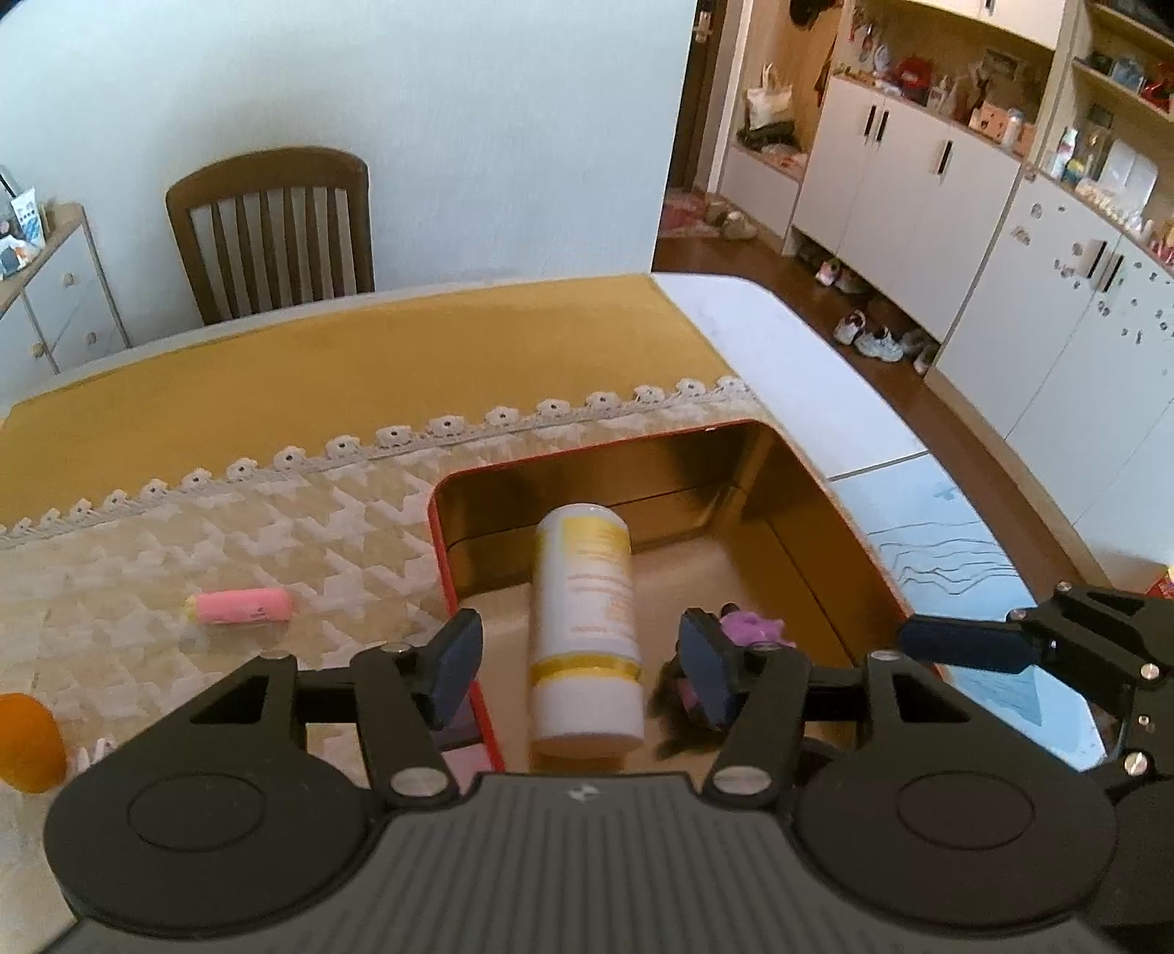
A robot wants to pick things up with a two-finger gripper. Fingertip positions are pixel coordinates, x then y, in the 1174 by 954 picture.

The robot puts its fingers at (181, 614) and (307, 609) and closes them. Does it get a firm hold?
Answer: Yes

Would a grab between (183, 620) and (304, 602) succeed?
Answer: Yes

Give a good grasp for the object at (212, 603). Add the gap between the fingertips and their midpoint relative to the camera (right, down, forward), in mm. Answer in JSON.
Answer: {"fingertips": [[236, 644], [244, 583]], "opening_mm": 36, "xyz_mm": [-179, 65, 242]}

